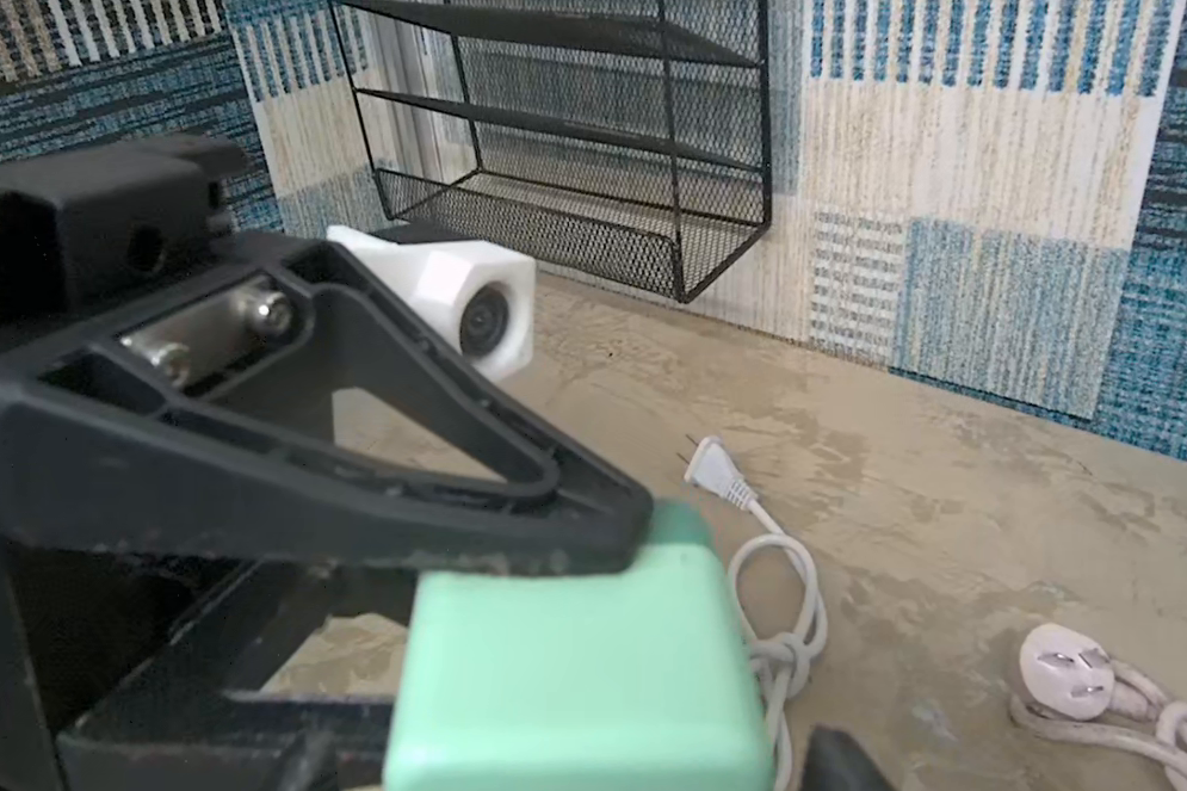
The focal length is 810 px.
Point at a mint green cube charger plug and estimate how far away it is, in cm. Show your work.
Position in the image: (580, 773)
Edges: (392, 723), (761, 715)
Size in pixels = sqrt((761 - 392)^2 + (723 - 715)^2) = 369 px
Physical size: about 3.8 cm
Distance from the camera = focal length * physical size / size in pixels = 810 * 3.8 / 369 = 8.3 cm
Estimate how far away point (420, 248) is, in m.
0.201
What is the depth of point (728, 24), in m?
0.572
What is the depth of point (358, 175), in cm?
83.0
